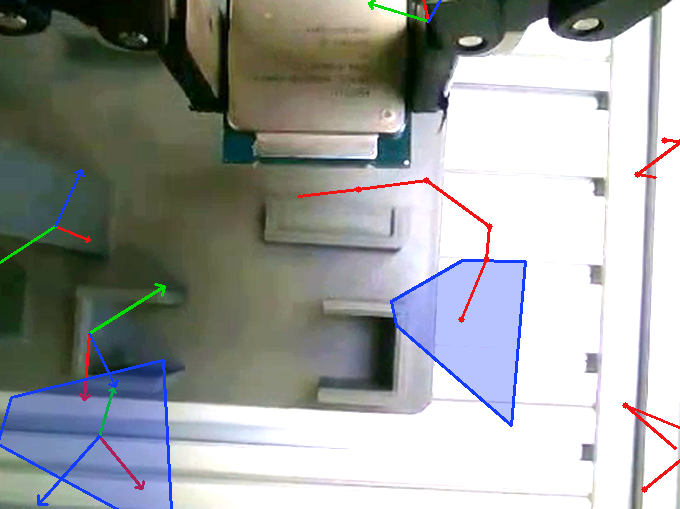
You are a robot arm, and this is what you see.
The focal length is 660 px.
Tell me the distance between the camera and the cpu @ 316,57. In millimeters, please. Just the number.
157
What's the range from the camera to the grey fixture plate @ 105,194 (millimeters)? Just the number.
283
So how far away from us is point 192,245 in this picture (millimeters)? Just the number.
288
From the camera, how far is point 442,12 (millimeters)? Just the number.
107
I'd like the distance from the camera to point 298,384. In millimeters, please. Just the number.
282
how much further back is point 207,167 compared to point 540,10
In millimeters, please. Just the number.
177
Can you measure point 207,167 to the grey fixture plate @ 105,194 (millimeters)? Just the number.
44
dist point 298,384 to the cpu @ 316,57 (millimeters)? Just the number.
162
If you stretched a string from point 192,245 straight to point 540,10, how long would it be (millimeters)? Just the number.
204
